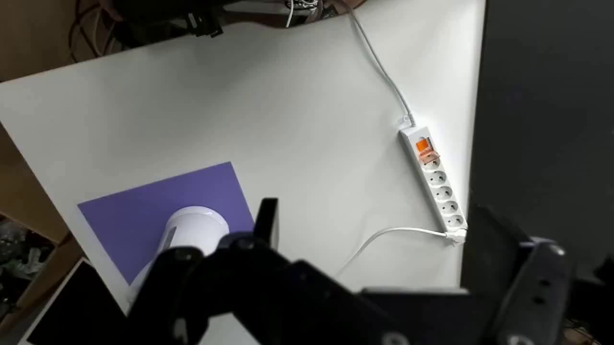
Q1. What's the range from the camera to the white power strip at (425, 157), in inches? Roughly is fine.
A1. 29

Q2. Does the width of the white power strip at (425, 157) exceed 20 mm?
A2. Yes

